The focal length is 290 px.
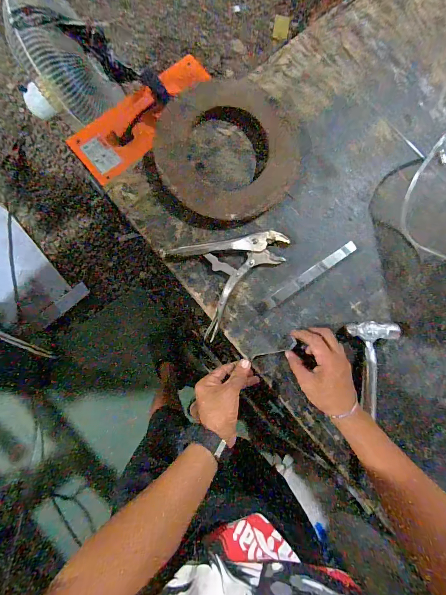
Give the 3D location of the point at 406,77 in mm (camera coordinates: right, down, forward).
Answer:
(346, -414, 553)

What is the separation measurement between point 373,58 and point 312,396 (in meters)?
0.623

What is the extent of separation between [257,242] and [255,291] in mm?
86

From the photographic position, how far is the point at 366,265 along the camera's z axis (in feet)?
1.746

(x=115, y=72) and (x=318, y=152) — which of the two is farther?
(x=115, y=72)

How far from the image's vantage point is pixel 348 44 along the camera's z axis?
54.2 cm

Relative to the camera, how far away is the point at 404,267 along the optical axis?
54.2cm

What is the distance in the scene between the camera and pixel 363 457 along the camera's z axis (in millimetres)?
407

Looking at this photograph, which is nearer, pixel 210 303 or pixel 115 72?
pixel 210 303

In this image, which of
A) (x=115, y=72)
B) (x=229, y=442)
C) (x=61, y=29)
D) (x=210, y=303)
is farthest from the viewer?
(x=115, y=72)

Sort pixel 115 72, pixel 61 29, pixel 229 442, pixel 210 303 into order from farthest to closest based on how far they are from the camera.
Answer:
pixel 115 72, pixel 61 29, pixel 210 303, pixel 229 442

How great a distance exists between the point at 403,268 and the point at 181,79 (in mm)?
646

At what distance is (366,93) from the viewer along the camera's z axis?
0.546 metres

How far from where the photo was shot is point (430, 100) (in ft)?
1.819

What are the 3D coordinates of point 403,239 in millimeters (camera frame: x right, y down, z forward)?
(331, -107, 540)

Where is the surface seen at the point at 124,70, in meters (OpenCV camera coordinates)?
(-0.312, -0.719, 0.932)

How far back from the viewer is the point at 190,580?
26.6cm

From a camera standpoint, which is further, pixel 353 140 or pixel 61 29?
pixel 61 29

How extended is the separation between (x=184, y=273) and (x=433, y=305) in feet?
1.511

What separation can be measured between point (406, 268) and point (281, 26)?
49.5cm

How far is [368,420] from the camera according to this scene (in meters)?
0.418

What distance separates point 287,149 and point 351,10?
0.972ft

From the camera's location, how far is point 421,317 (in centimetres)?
54.4
